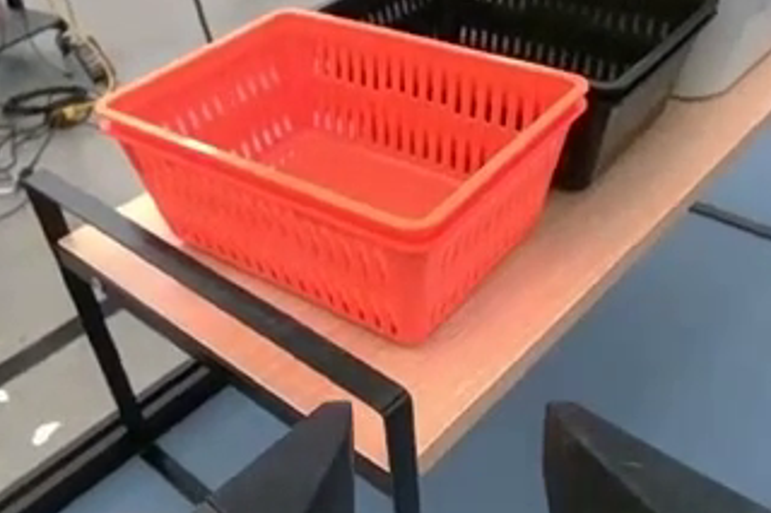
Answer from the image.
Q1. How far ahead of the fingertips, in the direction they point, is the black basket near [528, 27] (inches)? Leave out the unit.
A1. 13.4

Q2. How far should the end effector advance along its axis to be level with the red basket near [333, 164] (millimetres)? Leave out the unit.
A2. 265

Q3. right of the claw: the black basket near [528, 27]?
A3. Yes

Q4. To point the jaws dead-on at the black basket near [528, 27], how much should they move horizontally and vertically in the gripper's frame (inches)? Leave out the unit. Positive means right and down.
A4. [2.7, -2.0]

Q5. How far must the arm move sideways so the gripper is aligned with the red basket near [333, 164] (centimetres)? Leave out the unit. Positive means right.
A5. -3.1

